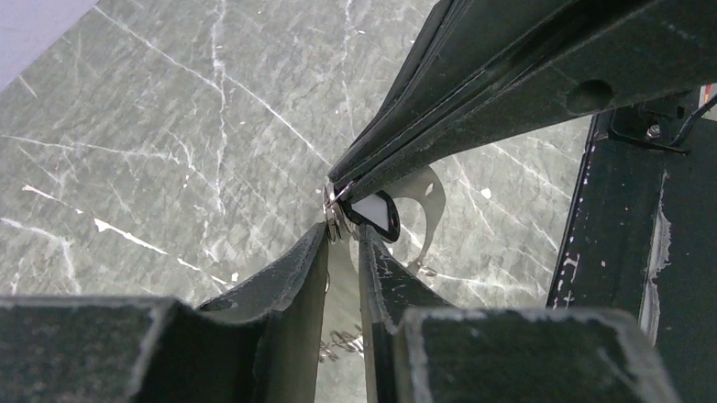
**Question:** Horizontal alignment with the black frame rail located at (613,238) requires moving which way, left or right?
[A] right [B] left
**Answer:** A

**Question:** Moving forward 50 mm along where it's aimed, does the hand stay short of the black frame rail located at (613,238)?
[A] No [B] Yes
**Answer:** B

